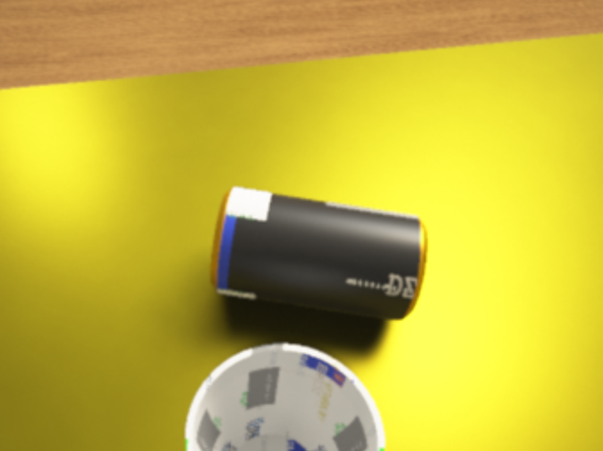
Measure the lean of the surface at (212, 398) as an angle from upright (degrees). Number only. 6
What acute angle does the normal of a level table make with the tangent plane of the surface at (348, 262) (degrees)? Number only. 48
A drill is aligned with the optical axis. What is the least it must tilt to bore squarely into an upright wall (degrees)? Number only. 49
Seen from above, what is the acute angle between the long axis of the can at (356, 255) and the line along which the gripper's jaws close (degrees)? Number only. 9
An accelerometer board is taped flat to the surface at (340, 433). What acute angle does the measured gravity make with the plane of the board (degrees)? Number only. 14
